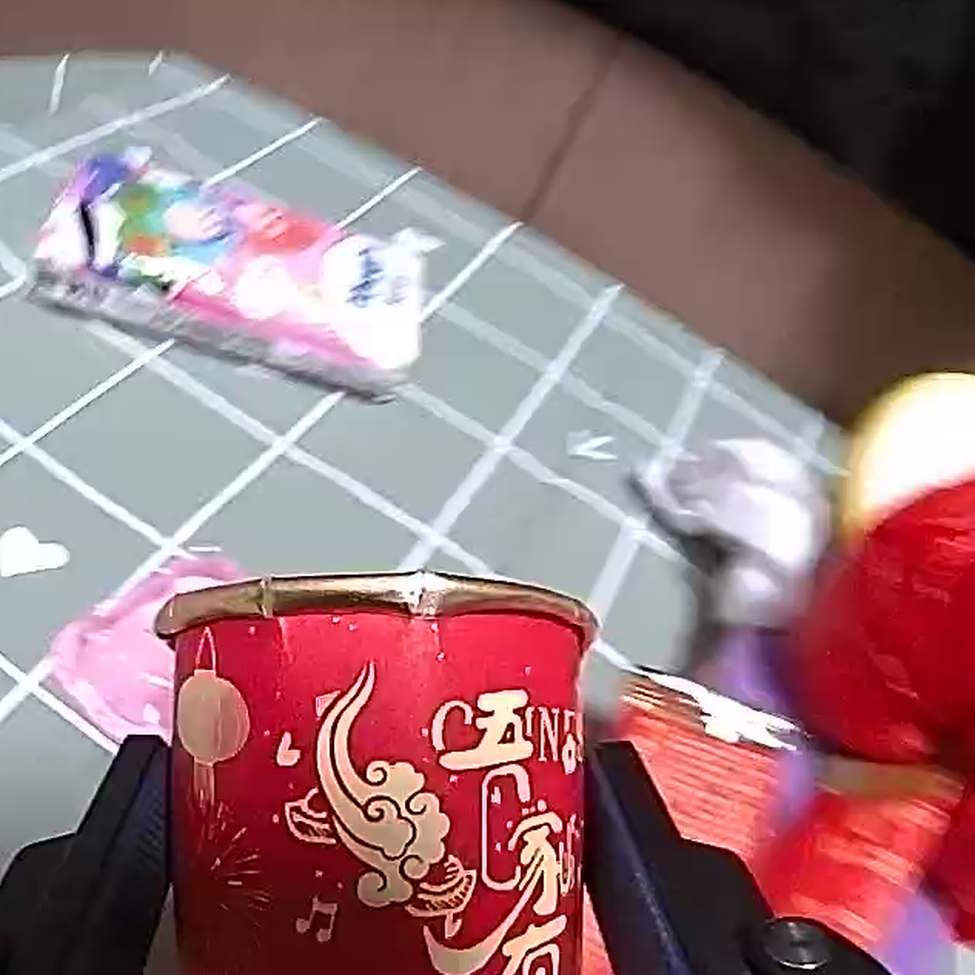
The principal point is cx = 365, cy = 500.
[request] How many mm is the pink patterned packet from the camera along each axis? The axes are x right, y down, z forward; give signed x, y, z.
[reply] (-38, -66, 253)
